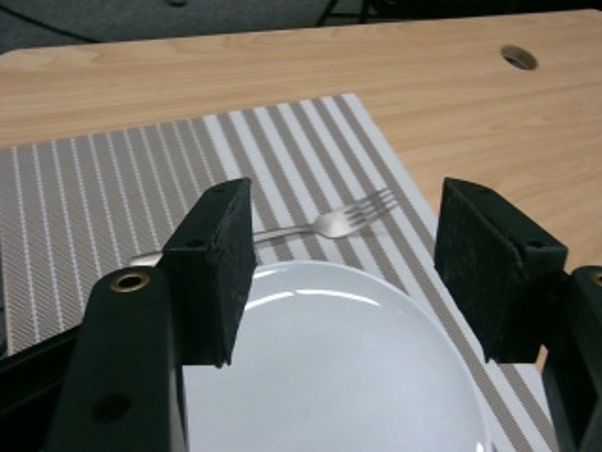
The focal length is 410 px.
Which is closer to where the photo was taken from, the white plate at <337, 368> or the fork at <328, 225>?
white plate
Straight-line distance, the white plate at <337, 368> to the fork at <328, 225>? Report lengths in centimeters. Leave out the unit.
10.8
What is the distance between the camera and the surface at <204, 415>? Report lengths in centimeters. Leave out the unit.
23.3
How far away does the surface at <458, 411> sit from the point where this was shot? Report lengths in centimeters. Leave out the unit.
24.2
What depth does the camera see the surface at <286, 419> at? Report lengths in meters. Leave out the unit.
0.238
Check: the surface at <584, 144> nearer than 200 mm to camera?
no
